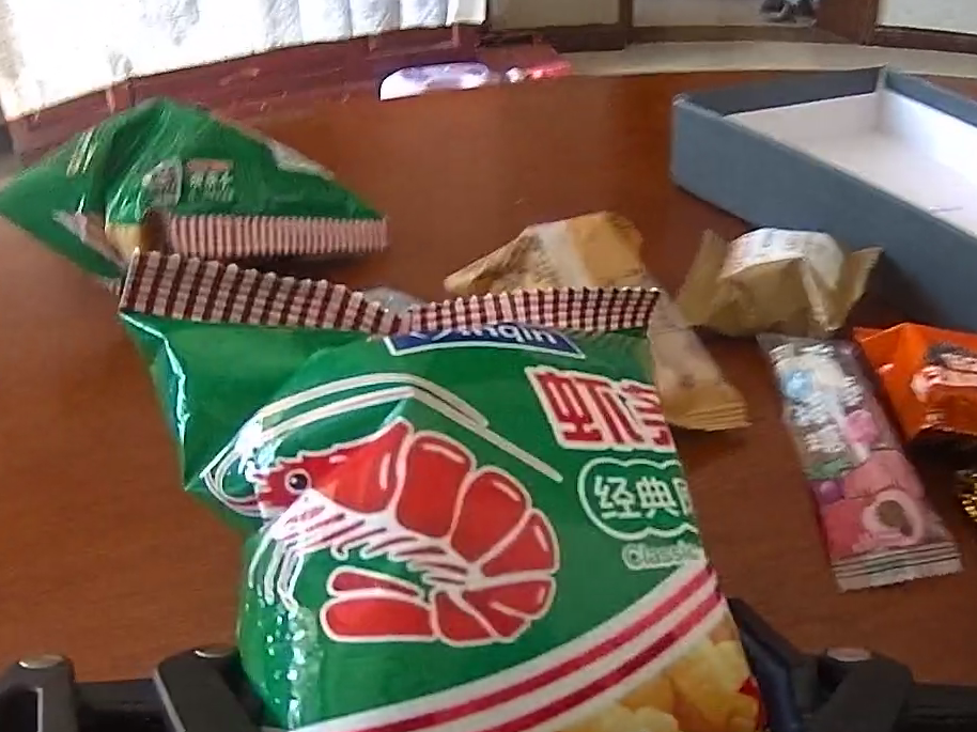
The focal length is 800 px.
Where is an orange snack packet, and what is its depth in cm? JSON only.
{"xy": [943, 380], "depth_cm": 20.7}
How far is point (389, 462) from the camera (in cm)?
8.6
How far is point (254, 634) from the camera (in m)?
0.086
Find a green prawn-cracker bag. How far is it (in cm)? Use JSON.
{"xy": [485, 626], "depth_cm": 8.1}
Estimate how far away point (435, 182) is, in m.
0.365
